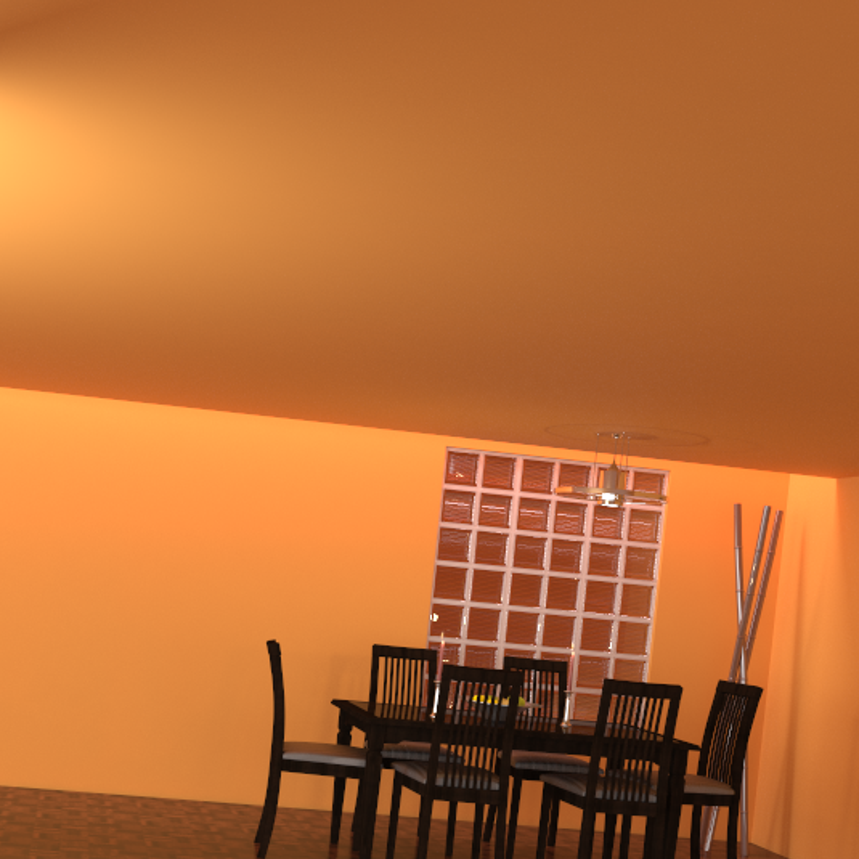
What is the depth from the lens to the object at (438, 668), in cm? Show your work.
Opposite edges: (441, 636), (436, 710)
Real size across the line of sight ≈ 27.9 cm
Size in the image = sqrt((441 - 436)^2 + (710 - 636)^2) = 74 px
Focal length ≈ 1420 px
Distance from the camera = focal length * real size / size in the image = 1420 * 27.9 / 74 = 535.4 cm
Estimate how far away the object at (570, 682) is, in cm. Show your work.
Opposite edges: (571, 642), (565, 722)
Real size across the line of sight ≈ 31.3 cm
Size in the image = sqrt((571 - 565)^2 + (722 - 642)^2) = 80 px
Distance from the camera = focal length * real size / size in the image = 1420 * 31.3 / 80 = 555.6 cm
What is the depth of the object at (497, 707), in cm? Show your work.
Opposite edges: (455, 705), (546, 710)
Real size across the line of sight ≈ 35.4 cm
Size in the image = sqrt((546 - 455)^2 + (710 - 705)^2) = 91 px
Distance from the camera = focal length * real size / size in the image = 1420 * 35.4 / 91 = 552.4 cm
